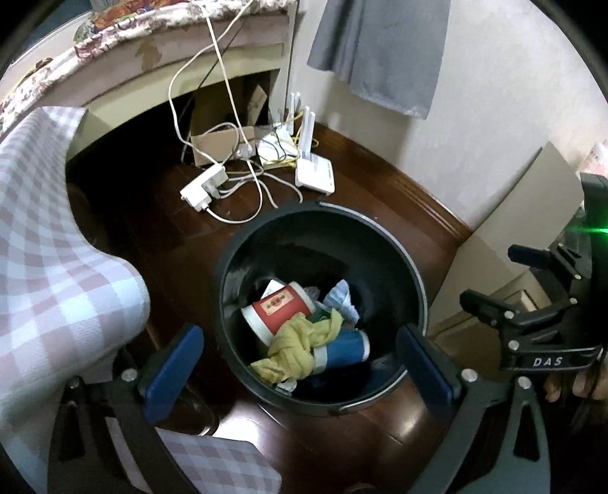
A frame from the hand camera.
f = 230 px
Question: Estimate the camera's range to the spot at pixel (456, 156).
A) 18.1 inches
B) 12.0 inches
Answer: A)

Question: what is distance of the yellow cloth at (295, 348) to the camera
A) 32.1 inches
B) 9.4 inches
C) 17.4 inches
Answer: B)

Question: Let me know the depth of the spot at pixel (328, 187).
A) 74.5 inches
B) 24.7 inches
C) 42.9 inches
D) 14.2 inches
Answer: B)

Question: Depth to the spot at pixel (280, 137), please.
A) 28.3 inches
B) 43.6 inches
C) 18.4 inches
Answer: A)

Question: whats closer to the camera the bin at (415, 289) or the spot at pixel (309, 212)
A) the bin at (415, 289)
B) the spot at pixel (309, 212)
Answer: A)

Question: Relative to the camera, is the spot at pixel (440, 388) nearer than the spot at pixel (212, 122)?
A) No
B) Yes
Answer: B)

